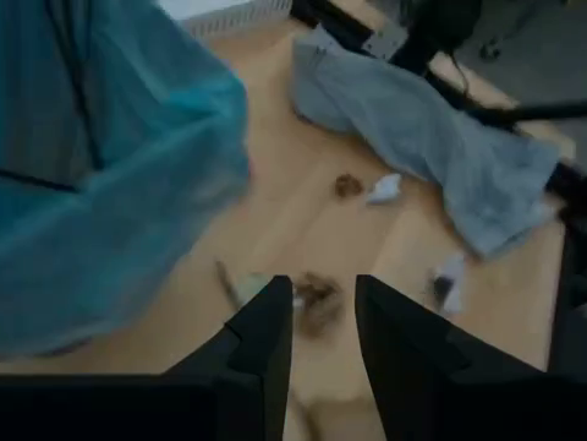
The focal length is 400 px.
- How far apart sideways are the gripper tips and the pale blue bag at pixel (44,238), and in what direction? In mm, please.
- 108 millimeters left
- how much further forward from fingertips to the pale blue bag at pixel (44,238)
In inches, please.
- 1.9 inches
